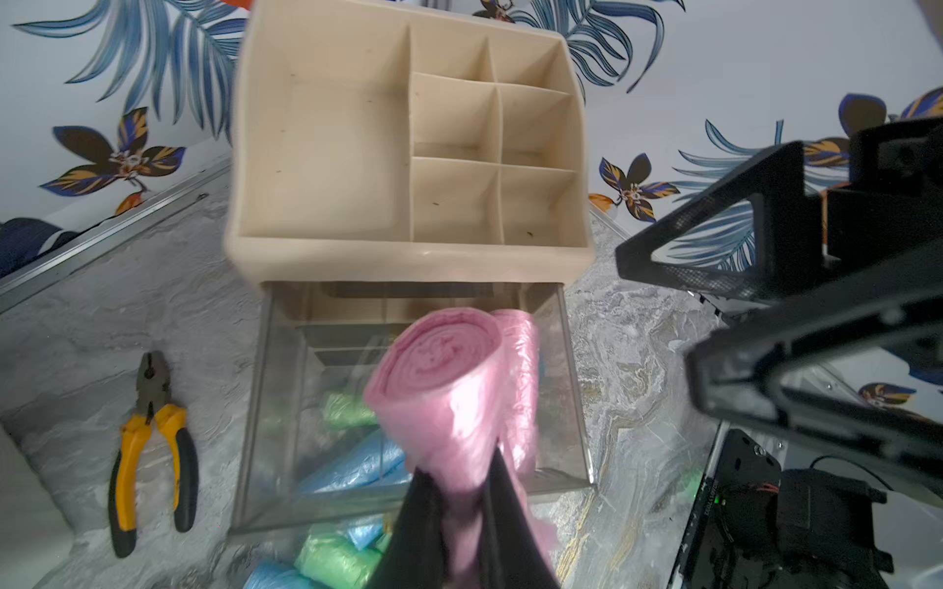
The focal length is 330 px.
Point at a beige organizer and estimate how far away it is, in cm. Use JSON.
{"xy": [410, 148], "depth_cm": 19.0}
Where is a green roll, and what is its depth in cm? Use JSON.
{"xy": [329, 561], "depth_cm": 28.5}
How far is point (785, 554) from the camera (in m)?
0.32
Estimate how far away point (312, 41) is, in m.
0.22
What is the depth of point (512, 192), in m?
0.22
